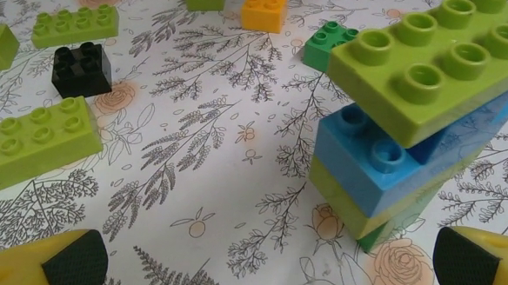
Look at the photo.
Operator: If every pixel's x is replaced by image width minus x, does the orange brick at x=264, y=7 then sit to the right or left of the black brick at x=81, y=69?
[A] right
[B] left
Robot: [B]
Operator: Panning a tight window horizontally from the black brick at x=81, y=69 toward the orange brick at x=264, y=7: is that a pan to the left or right?
[A] right
[B] left
Robot: [A]
